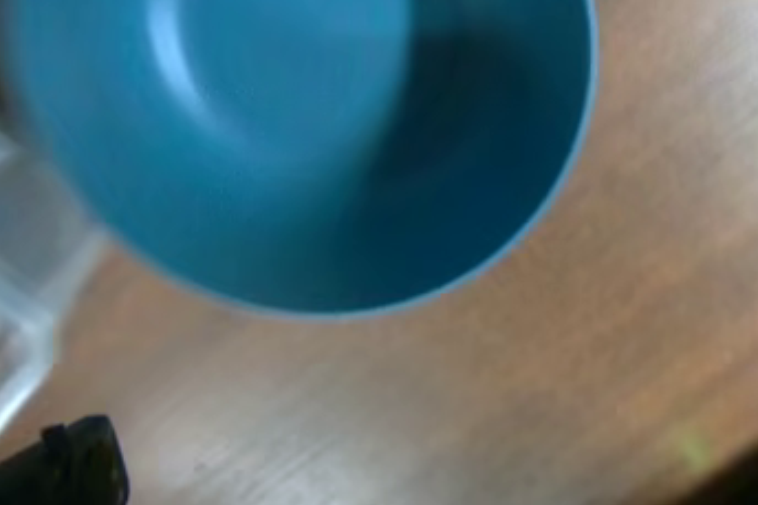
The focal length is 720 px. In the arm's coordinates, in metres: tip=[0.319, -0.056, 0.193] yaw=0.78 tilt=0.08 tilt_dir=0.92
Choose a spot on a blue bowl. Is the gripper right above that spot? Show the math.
Blue bowl: pixel (291, 1)
Spot straight below the gripper: (431, 76)
Error right in the image ≈ -0.050 m
Error up in the image ≈ 0.029 m
Image right, in the arm's axes = (cos(yaw), sin(yaw)) = (cos(0.78), sin(0.78)) = (0.711, 0.703)
Image up, in the arm's axes = (-sin(yaw), cos(yaw)) = (-0.703, 0.711)
Move = error right × image right + error up × image up = -0.050 × (0.711, 0.703) + 0.029 × (-0.703, 0.711) = (-0.056, -0.015) m
Target = tip + move = (0.319, -0.056) + (-0.056, -0.015) = (0.263, -0.071) m
Length of the move = √((-0.056)² + (-0.015)²) = 0.058 m
Lined up (within 0.02 m)? 0.058 ≥ 0.02, so no
